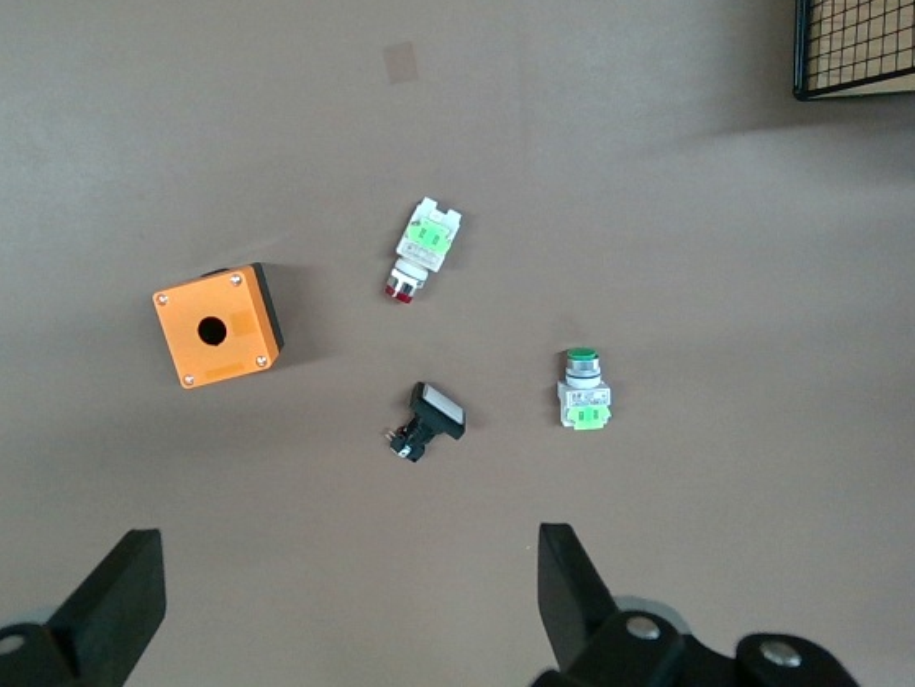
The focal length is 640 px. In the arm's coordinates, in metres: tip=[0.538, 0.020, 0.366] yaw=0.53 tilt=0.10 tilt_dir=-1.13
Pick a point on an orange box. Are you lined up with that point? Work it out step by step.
Orange box: pixel (217, 318)
Where the gripper would land: (386, 293)
Gap right in the picture ≈ -0.127 m
Gap up in the picture ≈ -0.007 m
Picture right, in the arm's axes = (cos(yaw), sin(yaw)) = (cos(0.53), sin(0.53)) = (0.863, 0.506)
Picture up, in the arm's axes = (-sin(yaw), cos(yaw)) = (-0.506, 0.863)
Move = gap right · picture right + gap up · picture up = -0.127 · (0.863, 0.506) + (-0.007) · (-0.506, 0.863) = (-0.106, -0.070) m
Goal = tip + move = (0.538, 0.020) + (-0.106, -0.070) = (0.432, -0.050) m
Length of the move = √((-0.106)² + (-0.070)²) = 0.127 m
Lined up (within 0.02 m)? 0.127 ≥ 0.02, so no
